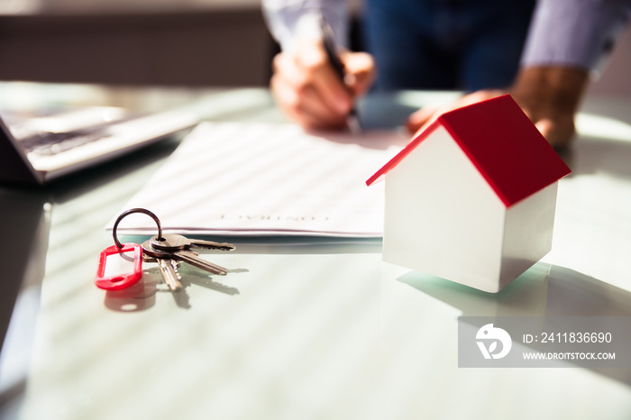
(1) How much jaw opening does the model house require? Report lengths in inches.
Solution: 3.8 inches
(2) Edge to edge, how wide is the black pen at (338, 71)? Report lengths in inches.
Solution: 0.3 inches
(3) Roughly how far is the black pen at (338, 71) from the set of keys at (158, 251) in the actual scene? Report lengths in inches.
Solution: 13.4 inches
